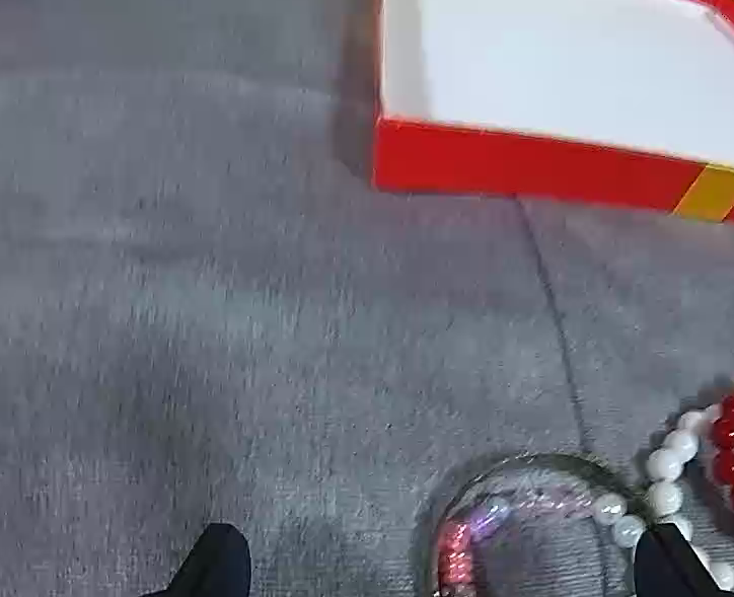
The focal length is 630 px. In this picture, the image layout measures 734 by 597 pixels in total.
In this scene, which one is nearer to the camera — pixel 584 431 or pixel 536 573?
pixel 536 573

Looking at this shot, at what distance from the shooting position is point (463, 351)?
0.170 metres

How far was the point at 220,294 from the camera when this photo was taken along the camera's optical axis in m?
0.174

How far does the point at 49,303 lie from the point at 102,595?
86 mm

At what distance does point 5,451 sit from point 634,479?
16.3cm

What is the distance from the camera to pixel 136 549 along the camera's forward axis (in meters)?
0.125

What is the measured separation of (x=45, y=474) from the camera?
5.23 inches

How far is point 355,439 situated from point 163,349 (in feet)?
0.185

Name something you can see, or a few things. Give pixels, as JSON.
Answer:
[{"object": "white pearl bracelet", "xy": [681, 484]}, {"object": "clear bangle", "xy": [528, 586]}]

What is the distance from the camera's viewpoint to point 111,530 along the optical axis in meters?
0.127

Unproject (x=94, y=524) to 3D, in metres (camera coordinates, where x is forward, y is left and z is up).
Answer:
(0.128, 0.064, -0.050)

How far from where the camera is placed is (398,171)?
217mm

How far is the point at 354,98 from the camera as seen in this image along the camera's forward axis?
10.13 inches

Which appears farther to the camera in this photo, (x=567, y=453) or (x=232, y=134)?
(x=232, y=134)

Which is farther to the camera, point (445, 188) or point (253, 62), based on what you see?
point (253, 62)

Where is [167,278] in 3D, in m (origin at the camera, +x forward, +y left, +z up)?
(0.176, 0.058, 0.007)

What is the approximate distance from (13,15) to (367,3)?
221mm

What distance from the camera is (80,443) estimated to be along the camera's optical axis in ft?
0.457
